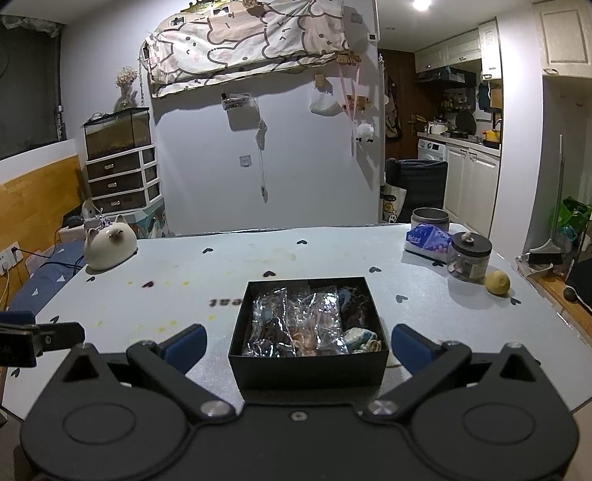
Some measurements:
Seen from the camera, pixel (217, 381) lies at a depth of 36 cm.
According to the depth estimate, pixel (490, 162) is 179 cm from the camera.
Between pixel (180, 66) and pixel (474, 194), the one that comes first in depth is pixel (180, 66).
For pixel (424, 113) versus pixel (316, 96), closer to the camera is pixel (316, 96).
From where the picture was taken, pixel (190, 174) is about 138 cm away.
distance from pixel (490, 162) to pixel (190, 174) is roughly 210 cm
